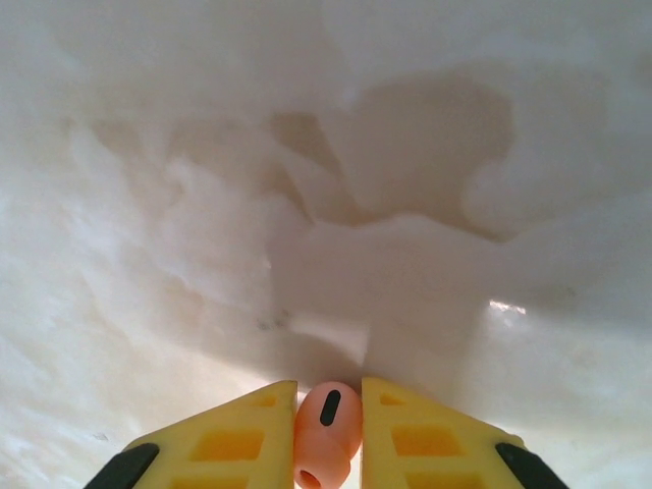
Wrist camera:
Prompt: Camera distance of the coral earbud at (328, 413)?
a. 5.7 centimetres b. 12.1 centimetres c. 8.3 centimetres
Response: c.

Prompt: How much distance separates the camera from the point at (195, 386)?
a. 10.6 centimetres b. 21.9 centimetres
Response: a.

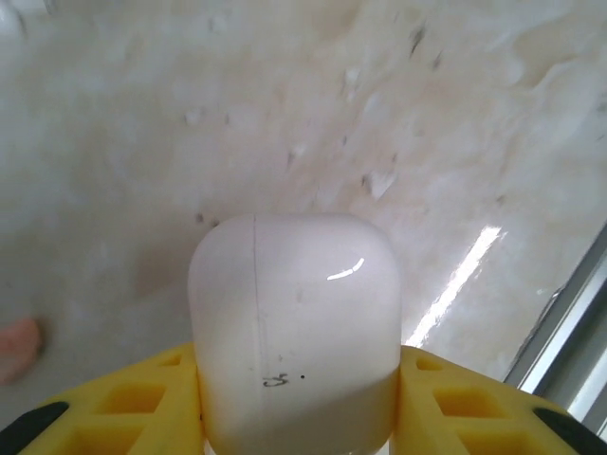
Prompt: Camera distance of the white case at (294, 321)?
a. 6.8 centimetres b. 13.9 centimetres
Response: a.

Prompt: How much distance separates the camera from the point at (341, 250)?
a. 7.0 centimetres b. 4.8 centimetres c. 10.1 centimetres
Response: a.

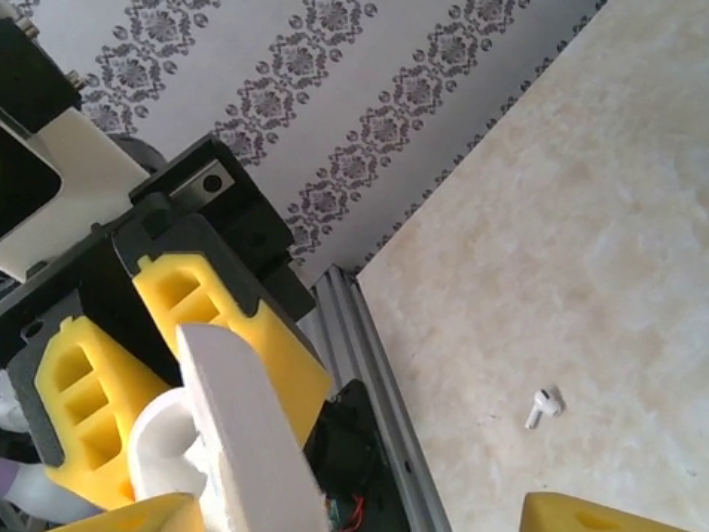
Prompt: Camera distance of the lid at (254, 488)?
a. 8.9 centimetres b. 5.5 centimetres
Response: a.

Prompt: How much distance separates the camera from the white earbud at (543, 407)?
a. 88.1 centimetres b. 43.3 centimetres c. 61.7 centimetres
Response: b.

